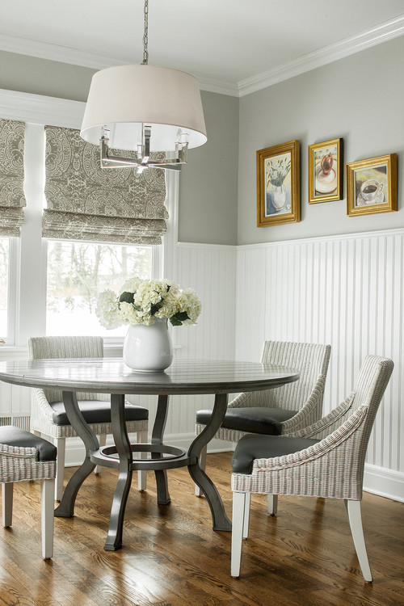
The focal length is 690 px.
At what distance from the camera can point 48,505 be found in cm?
283

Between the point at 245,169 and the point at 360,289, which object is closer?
the point at 360,289

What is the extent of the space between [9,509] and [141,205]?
2359mm

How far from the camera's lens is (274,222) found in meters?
4.94

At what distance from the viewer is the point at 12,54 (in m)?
4.46

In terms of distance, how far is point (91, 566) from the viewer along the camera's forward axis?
2807mm

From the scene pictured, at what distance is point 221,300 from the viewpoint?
5.29 meters

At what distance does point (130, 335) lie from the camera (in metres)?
3.24

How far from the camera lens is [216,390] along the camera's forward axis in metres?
2.79

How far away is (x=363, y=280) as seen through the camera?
4215 mm

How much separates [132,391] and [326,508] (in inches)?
62.3

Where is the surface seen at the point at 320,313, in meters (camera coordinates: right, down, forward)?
(0.78, 0.07, 4.54)

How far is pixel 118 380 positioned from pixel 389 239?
2027 mm

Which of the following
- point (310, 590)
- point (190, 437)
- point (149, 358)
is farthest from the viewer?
point (190, 437)

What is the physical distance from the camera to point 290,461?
265 cm

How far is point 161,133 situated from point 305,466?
1649 mm

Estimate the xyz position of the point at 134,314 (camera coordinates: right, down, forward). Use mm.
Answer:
(-307, 53, 3148)

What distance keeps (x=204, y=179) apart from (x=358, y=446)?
119 inches

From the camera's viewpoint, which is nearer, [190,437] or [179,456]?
[179,456]

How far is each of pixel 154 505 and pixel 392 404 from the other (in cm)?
148

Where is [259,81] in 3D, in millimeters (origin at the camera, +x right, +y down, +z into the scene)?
(426, -1635, 5098)

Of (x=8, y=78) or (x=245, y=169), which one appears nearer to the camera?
(x=8, y=78)

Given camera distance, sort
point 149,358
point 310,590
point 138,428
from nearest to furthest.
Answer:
point 310,590 → point 149,358 → point 138,428
